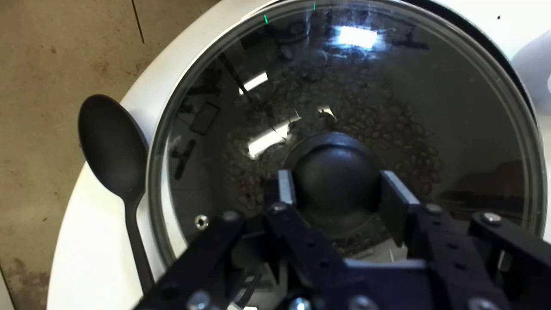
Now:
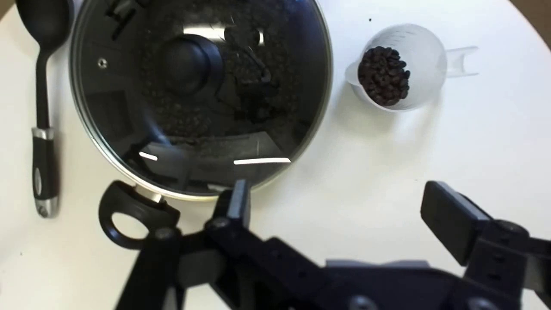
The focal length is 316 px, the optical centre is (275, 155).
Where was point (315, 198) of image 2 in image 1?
hidden
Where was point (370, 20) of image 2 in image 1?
[499, 17]
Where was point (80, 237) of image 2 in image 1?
out of view
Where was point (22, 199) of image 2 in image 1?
out of view
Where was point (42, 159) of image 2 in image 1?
out of view
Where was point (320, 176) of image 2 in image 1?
hidden
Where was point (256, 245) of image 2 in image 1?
on the gripper
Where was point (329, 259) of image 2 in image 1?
out of view
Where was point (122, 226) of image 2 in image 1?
out of view
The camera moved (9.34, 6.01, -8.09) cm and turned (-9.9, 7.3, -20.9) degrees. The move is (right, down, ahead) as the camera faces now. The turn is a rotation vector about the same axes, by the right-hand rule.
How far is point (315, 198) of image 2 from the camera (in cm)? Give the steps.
Same point in image 1: hidden, so can't triangulate
Depth ≈ 42.1 cm
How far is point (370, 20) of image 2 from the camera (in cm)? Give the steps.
Same point in image 1: (499, 17)
Lens distortion: small
Corrected for the turn = (499, 17) rotated by (9.9, -7.3, 20.9) degrees = (498, 47)
Disparity in x = 498 − 370 = 128 px
Pixels from centre = 498 − 275 = 223 px
Depth = (focal length × move right − pixels from centre × move ahead) / disparity = (316 × 9.34 − 223 × (-8.09)) / 128 = (2951.44 − (-1804.07)) / 128 = 4755.51 / 128 = 37.2 cm
